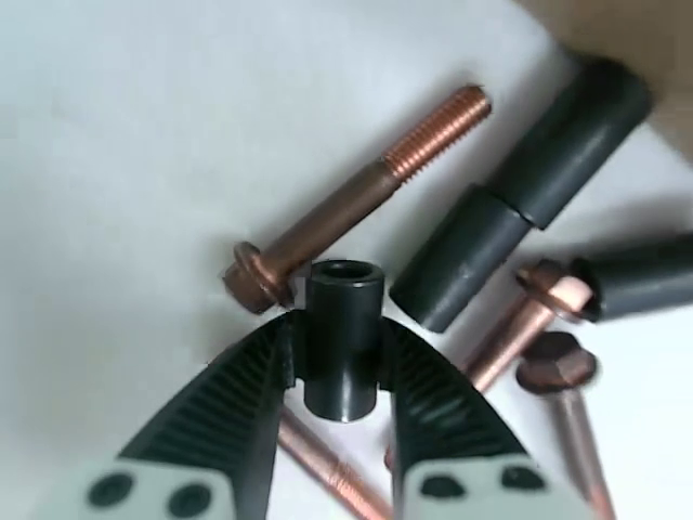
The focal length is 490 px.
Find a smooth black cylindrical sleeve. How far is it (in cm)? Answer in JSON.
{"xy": [340, 299], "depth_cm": 10.9}
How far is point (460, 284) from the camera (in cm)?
11.6
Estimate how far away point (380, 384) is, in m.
0.120
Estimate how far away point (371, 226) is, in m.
0.125
